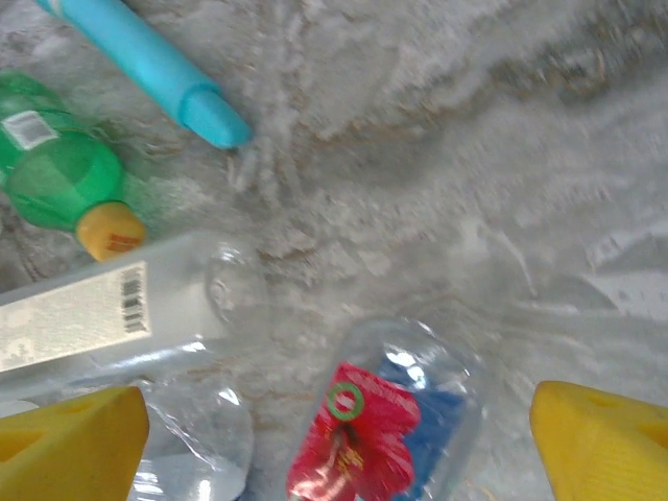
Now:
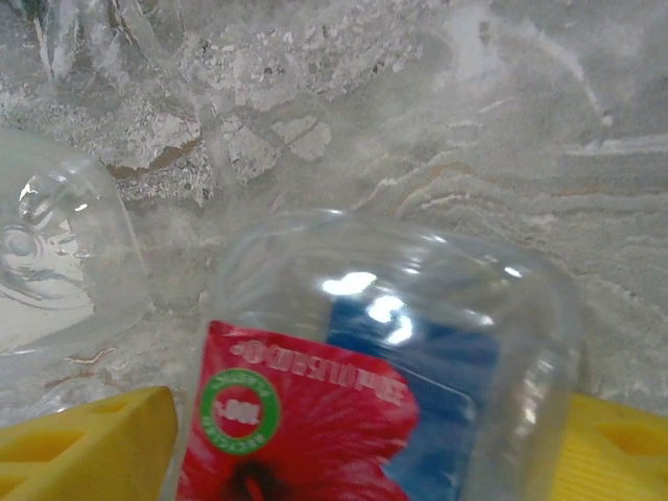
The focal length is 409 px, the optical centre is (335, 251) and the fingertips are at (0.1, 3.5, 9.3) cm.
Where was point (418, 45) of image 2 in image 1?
[445, 230]
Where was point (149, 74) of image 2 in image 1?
[292, 205]
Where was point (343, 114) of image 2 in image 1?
[399, 255]
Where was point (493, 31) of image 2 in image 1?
[484, 233]
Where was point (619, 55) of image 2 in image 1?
[543, 260]
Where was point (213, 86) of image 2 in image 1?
[329, 222]
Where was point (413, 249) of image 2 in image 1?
[431, 349]
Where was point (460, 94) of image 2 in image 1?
[463, 260]
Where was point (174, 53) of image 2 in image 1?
[309, 198]
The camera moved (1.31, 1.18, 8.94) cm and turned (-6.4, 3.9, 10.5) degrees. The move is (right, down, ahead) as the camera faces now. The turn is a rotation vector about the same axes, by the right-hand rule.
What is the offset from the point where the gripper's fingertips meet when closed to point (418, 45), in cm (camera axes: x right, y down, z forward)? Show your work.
Same point in image 1: (445, 230)
Lens distortion: small
Without the rotation = (445, 230) rotated by (6.4, -3.9, -10.5) degrees = (407, 167)
Disparity in y = 167 - 45 = 122 px
Pixels from centre = 167 - 251 = -84 px
Depth = (focal length * move down - pixels from centre * move ahead) / disparity = (409 * 1.18 - (-84) * 8.94) / 122 = (482.62 - (-750.96)) / 122 = 1233.58 / 122 = 10.1 cm
Right of the camera = (x - centre x) * depth / focal length = (418 - 335) * 10.1 / 409 = 2.0 cm
Down from the camera = (y - centre y) * depth / focal length = (45 - 251) * 10.1 / 409 = -5.1 cm
Offset = (right, down, depth) - fingertips = (2.0, -5.1, 10.1) - (0.1, 3.5, 9.3) = (1.9, -8.6, 0.8) cm
Between the fingers? no
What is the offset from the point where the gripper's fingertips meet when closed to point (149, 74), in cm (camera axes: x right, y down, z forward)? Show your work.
Same point in image 1: (292, 205)
Lens distortion: small
Without the rotation = (292, 205) rotated by (6.4, -3.9, -10.5) degrees = (251, 169)
Disparity in x = 251 - 149 = 102 px
Pixels from centre = 251 - 335 = -84 px
Depth = (focal length * move right - pixels from centre * move ahead) / disparity = (409 * 1.31 - (-84) * 8.94) / 102 = (535.79 - (-750.96)) / 102 = 1286.75 / 102 = 12.6 cm
Right of the camera = (x - centre x) * depth / focal length = (149 - 335) * 12.6 / 409 = -5.7 cm
Down from the camera = (y - centre y) * depth / focal length = (74 - 251) * 12.6 / 409 = -5.5 cm
Offset = (right, down, depth) - fingertips = (-5.7, -5.5, 12.6) - (0.1, 3.5, 9.3) = (-5.8, -9.0, 3.3) cm
Between the fingers? no
